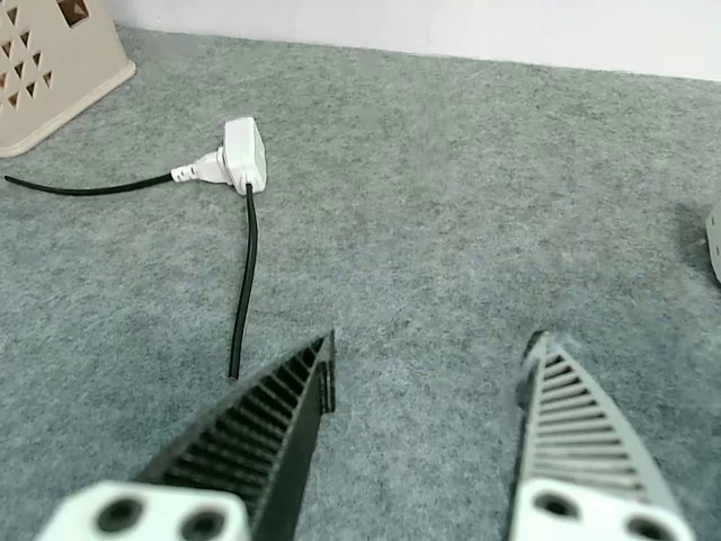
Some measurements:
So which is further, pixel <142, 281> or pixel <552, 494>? pixel <142, 281>
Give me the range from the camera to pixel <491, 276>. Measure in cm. 27.2 cm
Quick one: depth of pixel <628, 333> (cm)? 24.6 cm
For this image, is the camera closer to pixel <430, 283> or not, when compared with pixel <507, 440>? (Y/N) N
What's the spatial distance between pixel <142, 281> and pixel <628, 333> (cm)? 25.4 cm
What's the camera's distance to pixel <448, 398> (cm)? 22.8 cm
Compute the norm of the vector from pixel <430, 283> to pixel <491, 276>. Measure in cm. 3.3 cm
